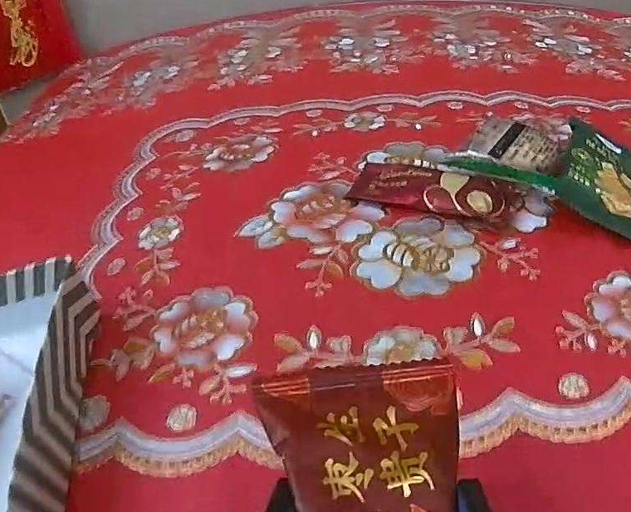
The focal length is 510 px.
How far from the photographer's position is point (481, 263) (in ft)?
0.75

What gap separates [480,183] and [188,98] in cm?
26.7

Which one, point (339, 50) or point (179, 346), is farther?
point (339, 50)

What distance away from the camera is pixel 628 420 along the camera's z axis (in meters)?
0.16

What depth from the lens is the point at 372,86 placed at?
382mm

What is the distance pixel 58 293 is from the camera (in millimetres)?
194

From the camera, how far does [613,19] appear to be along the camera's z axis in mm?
530

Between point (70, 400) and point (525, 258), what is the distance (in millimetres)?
211

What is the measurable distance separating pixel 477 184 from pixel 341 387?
0.548ft

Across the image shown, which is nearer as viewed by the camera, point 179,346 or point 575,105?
point 179,346

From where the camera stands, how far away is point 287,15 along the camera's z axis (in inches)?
22.47

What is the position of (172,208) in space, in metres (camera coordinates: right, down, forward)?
(-0.083, -0.030, 0.290)

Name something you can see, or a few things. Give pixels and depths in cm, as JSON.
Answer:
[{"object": "dark red snack packet", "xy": [374, 484], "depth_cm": 10.1}]

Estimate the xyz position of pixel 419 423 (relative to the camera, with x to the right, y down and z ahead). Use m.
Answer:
(0.024, 0.039, 0.114)

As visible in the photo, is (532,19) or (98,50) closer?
(532,19)

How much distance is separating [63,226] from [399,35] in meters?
0.36

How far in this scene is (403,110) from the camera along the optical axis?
0.35 meters

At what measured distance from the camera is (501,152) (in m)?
0.26
